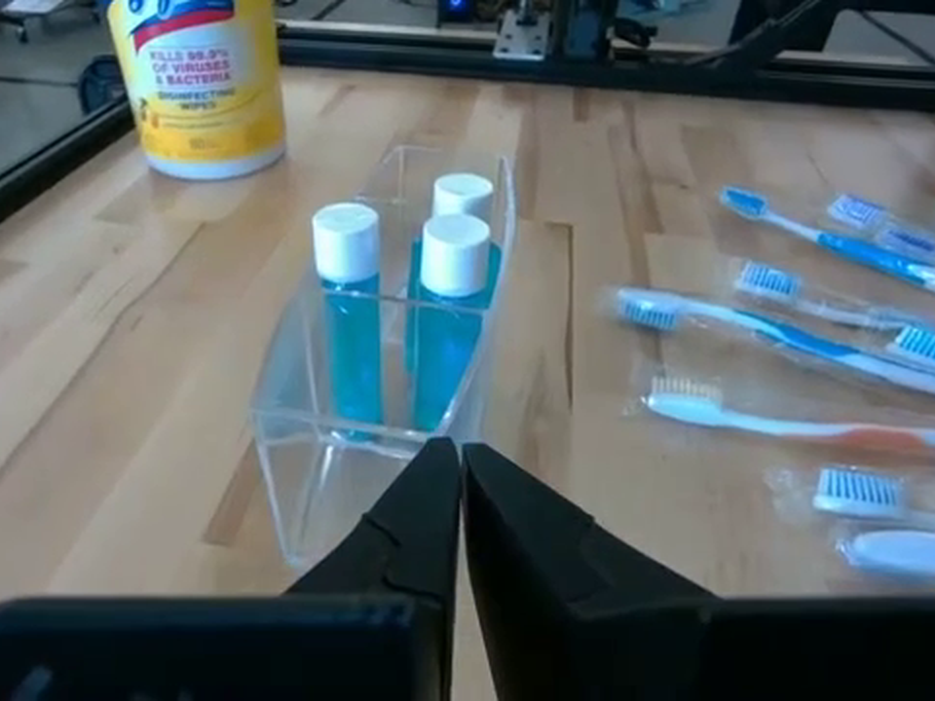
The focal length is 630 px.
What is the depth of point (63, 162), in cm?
45.2
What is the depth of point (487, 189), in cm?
22.8
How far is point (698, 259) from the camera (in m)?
0.374
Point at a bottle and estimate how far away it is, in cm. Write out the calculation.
Pixel: (193, 45)
Endpoints: (127, 92), (277, 79)
Apparent size = √((277 - 127)² + (92 - 79)²) = 151 px
Actual size ≈ 9.9 cm
Depth = focal length × actual size / apparent size = 630 × 9.9 / 151 = 41.3 cm
